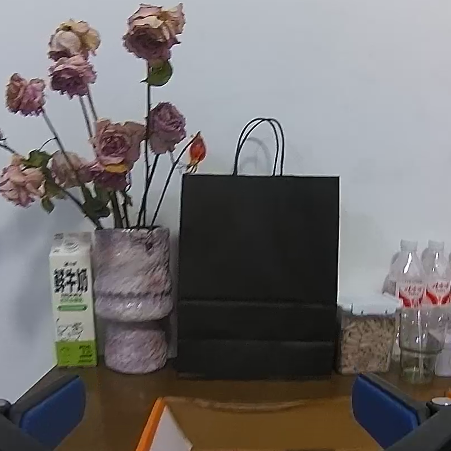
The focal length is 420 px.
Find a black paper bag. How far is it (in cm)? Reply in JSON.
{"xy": [258, 241], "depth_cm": 65.0}
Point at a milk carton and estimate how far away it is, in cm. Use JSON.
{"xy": [68, 261], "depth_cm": 67.7}
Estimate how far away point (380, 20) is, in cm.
67.9
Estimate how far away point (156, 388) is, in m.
0.630
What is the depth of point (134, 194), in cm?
66.7
